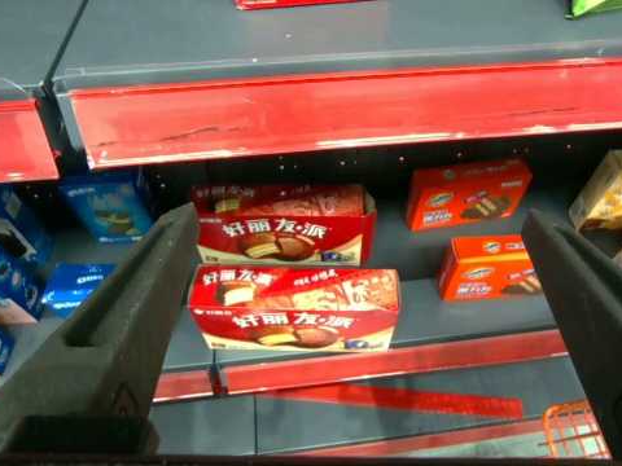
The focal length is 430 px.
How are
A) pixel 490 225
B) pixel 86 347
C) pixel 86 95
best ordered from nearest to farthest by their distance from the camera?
1. pixel 86 347
2. pixel 86 95
3. pixel 490 225

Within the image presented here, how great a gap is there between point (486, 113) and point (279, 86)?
0.420 ft

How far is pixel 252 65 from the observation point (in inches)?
9.08

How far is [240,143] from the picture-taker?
0.830 ft

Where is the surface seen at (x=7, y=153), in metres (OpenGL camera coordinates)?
(-0.164, 0.043, -0.236)

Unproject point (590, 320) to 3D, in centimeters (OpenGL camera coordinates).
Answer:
(6.2, -1.9, -9.0)

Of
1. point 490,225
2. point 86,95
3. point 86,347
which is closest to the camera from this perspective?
point 86,347

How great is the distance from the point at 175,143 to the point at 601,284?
0.219 meters

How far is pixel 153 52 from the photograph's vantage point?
242mm

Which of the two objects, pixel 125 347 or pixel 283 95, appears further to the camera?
pixel 283 95

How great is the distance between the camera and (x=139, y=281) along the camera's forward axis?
9.3 centimetres

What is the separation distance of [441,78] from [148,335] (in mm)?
217

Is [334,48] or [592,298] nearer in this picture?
[592,298]

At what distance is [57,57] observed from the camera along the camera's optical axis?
9.71 inches

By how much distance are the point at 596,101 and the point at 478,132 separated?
75mm

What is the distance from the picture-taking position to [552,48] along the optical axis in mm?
232

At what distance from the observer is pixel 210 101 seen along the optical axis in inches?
9.31

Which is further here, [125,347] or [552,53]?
[552,53]

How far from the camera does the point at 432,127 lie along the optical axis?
259 millimetres

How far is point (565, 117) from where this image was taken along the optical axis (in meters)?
0.260

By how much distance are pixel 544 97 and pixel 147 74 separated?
231 mm

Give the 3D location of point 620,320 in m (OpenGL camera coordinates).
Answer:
(0.062, -0.017, -0.080)

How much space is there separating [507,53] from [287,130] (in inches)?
5.23
